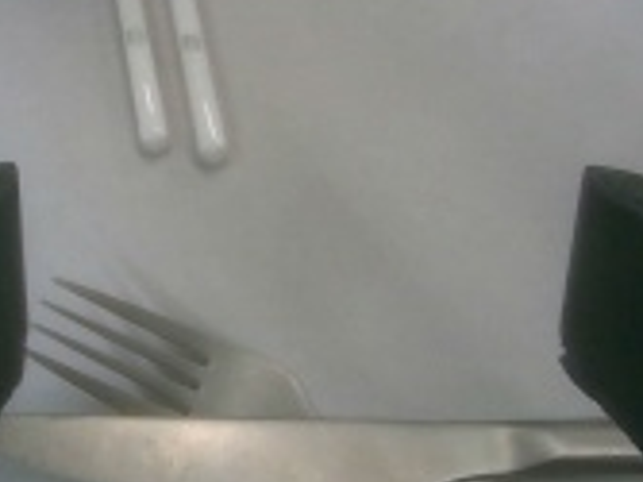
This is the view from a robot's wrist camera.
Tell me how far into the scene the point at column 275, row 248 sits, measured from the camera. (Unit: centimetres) 20.2 centimetres
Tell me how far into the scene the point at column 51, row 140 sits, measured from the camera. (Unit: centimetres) 20.9 centimetres
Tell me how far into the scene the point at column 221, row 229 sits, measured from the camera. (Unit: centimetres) 20.3 centimetres
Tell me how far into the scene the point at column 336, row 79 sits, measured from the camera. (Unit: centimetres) 21.8 centimetres
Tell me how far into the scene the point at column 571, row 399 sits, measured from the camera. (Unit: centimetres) 19.4 centimetres
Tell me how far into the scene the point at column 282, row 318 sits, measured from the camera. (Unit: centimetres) 19.7 centimetres
